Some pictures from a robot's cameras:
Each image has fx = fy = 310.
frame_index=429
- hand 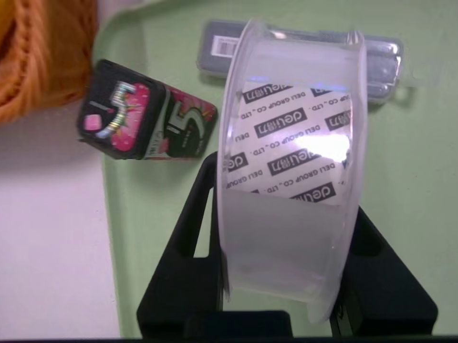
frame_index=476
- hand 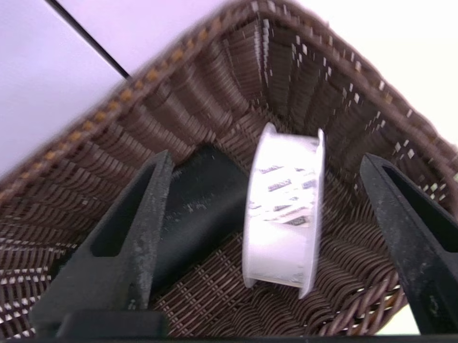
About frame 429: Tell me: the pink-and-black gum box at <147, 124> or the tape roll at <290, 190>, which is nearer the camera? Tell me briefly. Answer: The tape roll is closer.
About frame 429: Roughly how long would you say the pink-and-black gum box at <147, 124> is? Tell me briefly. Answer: I'd guess 8.1 cm.
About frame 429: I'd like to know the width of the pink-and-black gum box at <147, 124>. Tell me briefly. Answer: Just about 4.2 cm.
